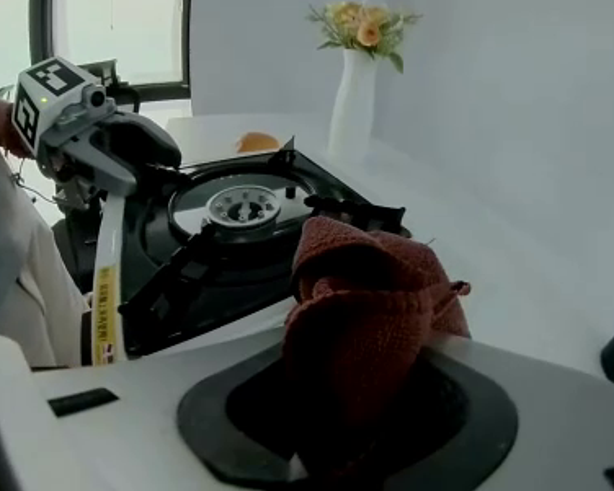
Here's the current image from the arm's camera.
camera depth of the spot at (347, 115) = 464 mm
larger camera distance the spot at (417, 359) or the spot at (193, 147) = The spot at (193, 147)
farther object (the spot at (232, 15) | the spot at (386, 392)) = The spot at (232, 15)
which farther the spot at (211, 149) vs the spot at (402, 5) = The spot at (402, 5)
the spot at (386, 392) to the spot at (193, 147) straight line = 602 mm
Euclidean distance the spot at (211, 149) to the spot at (402, 5) = 1288 mm
